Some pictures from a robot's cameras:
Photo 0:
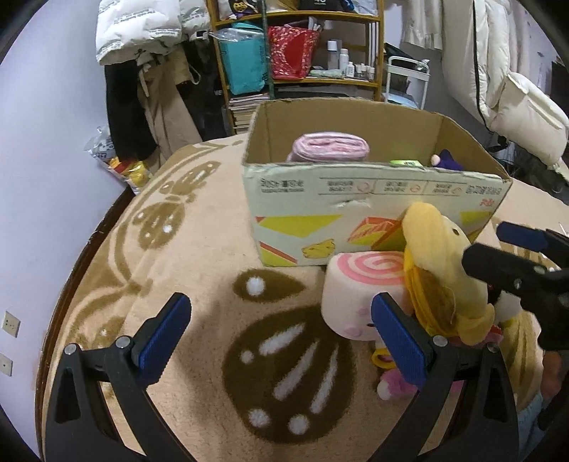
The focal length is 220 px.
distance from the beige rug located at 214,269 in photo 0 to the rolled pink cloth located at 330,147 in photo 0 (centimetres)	15.9
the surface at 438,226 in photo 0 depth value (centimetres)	11.1
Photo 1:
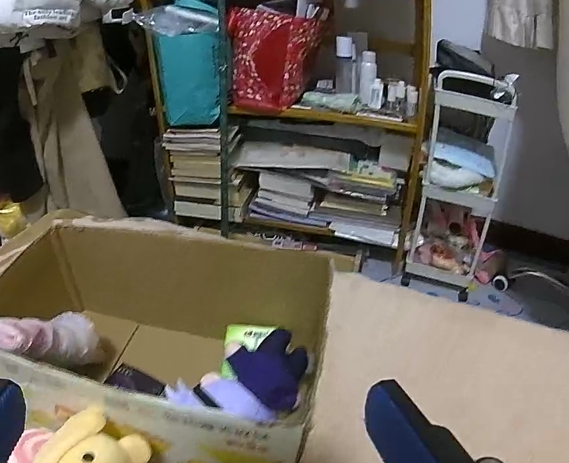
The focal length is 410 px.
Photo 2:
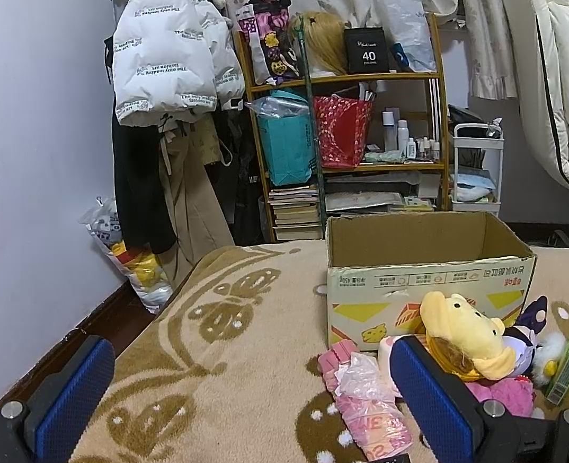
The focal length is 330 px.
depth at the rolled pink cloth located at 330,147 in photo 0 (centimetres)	11.2
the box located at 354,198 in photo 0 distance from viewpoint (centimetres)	13.7
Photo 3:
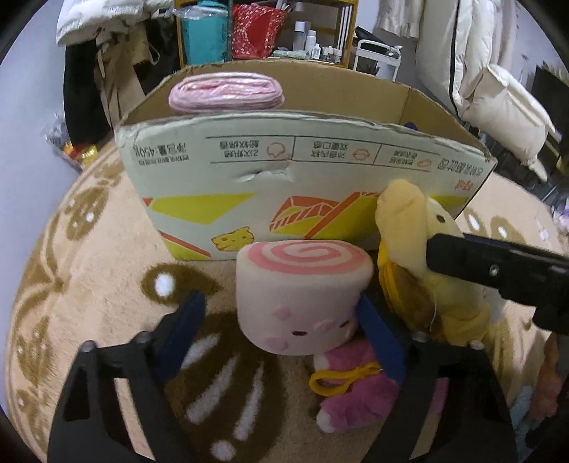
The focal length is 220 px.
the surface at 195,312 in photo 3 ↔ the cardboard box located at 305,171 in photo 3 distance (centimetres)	8.4
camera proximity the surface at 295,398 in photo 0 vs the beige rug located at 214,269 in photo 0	surface at 295,398 in photo 0
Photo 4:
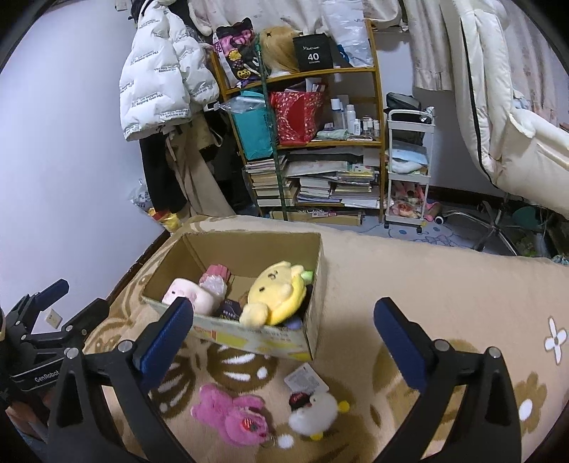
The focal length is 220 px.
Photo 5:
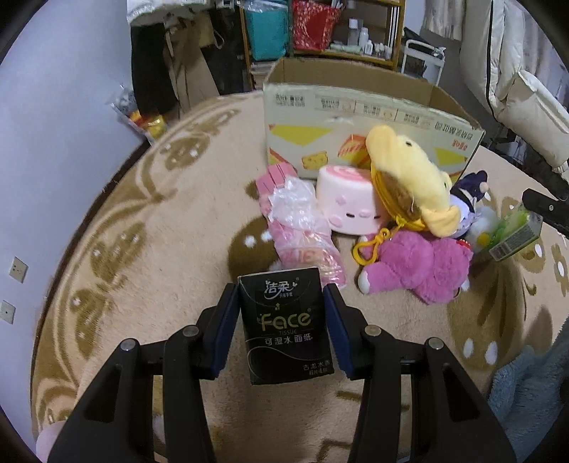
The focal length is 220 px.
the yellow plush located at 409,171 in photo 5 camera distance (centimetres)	14.3
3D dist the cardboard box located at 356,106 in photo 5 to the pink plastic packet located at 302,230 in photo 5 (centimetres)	12.2
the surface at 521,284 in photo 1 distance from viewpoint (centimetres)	109.9
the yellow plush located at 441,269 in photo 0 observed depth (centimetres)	10.1
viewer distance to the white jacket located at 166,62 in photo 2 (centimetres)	76.8
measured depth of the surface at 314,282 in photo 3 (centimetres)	9.6
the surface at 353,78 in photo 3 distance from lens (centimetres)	17.7
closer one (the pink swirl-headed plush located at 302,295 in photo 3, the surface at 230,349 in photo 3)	pink swirl-headed plush located at 302,295 in photo 3
